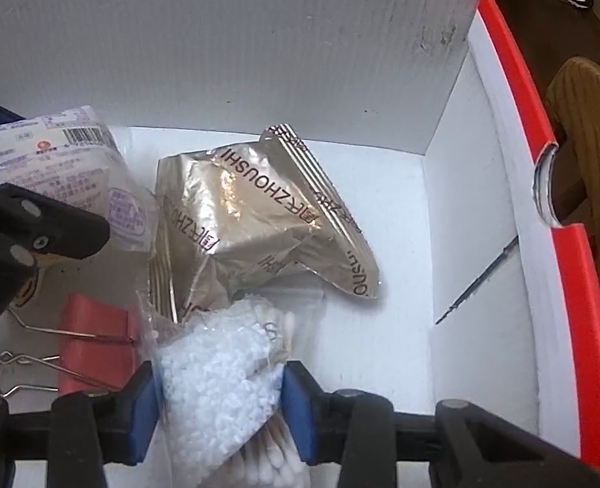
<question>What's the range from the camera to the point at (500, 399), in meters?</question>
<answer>0.136 meters</answer>
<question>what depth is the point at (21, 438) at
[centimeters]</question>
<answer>7.7 centimeters</answer>
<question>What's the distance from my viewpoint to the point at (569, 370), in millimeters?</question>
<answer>105 millimeters</answer>
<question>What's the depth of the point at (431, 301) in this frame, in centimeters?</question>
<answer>21.8 centimeters</answer>
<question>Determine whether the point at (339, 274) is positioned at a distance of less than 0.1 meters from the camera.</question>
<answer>No</answer>
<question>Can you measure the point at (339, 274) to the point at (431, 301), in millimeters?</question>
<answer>53 millimeters</answer>
